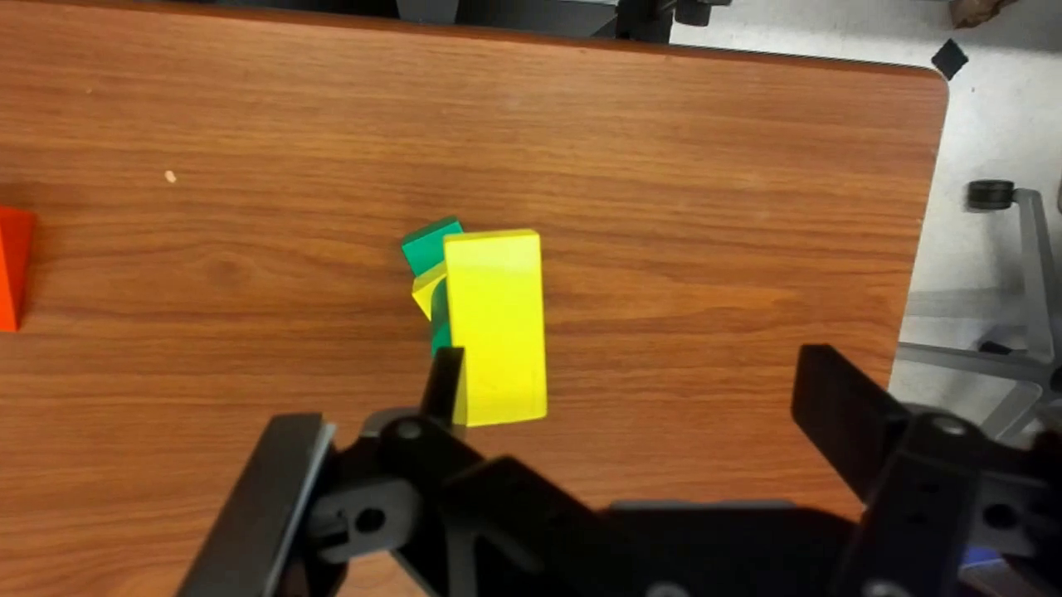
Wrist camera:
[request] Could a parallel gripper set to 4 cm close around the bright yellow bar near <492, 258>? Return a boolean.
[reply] True
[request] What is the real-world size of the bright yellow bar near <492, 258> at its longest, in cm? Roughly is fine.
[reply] Approx. 6 cm.
